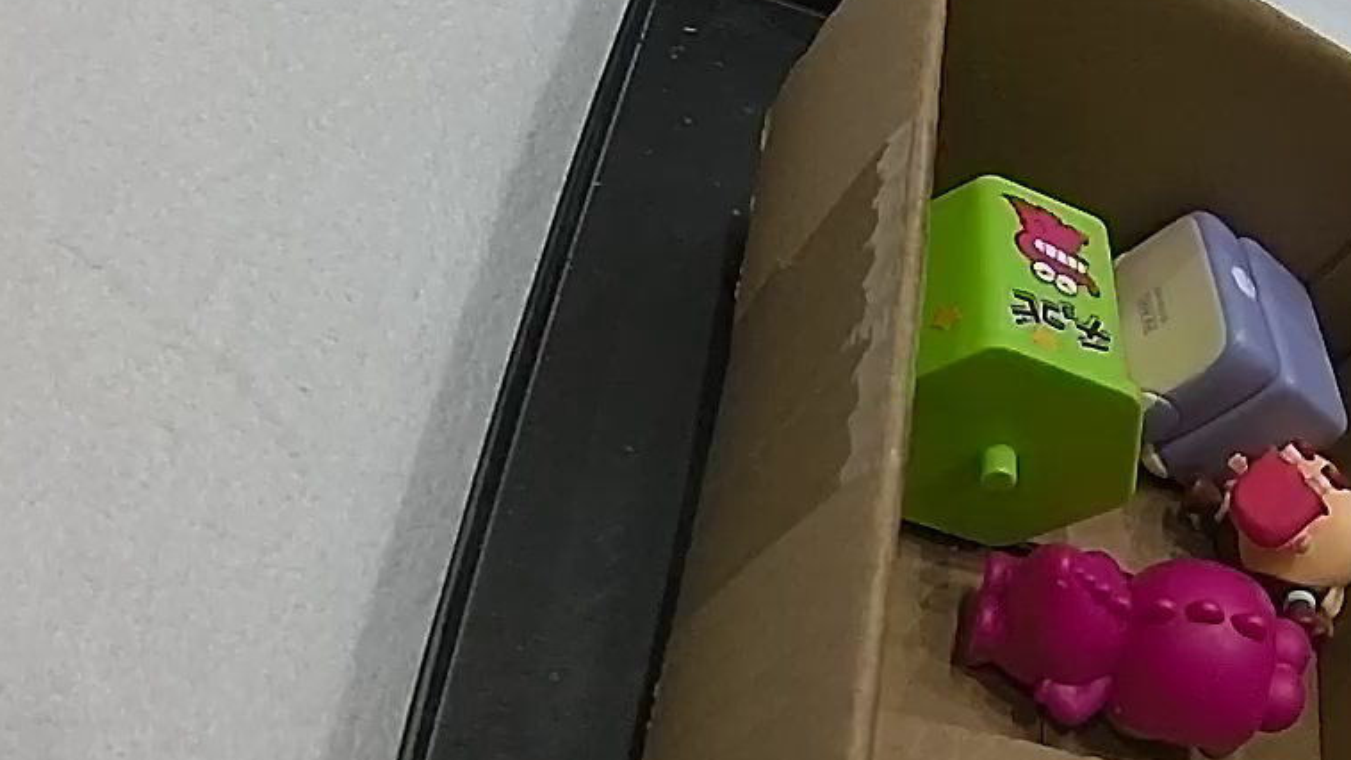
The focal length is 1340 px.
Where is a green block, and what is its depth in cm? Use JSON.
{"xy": [1020, 386], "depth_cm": 20.8}
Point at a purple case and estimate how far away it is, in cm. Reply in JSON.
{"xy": [1243, 350], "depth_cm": 23.2}
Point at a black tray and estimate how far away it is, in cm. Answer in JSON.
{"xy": [530, 564], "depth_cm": 22.3}
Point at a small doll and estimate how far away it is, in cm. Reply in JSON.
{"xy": [1296, 528], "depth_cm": 23.6}
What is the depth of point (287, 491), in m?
0.21
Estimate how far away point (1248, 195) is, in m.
0.25
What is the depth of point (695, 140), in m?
0.28
